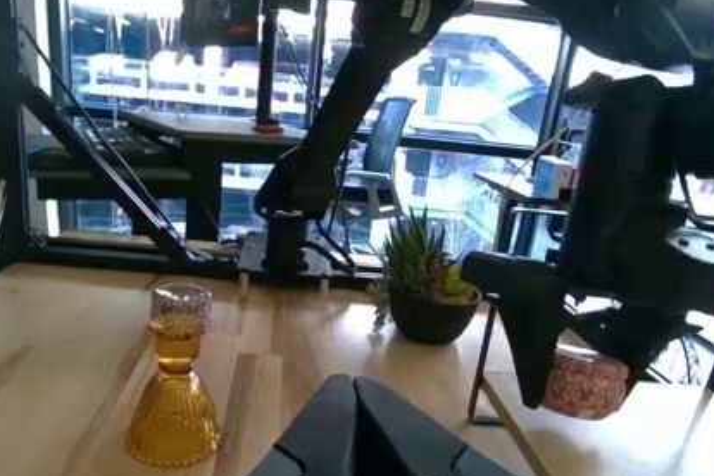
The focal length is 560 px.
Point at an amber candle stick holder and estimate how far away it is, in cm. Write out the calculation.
Pixel: (171, 440)
Edges: (173, 285), (173, 466)
Size in pixels = 466 - 285 = 181 px
True size: about 12.6 cm
Depth = focal length * true size / size in pixels = 560 * 12.6 / 181 = 39.0 cm
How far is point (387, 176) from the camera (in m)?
3.315
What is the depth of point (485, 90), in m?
3.442
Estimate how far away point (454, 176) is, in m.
3.572
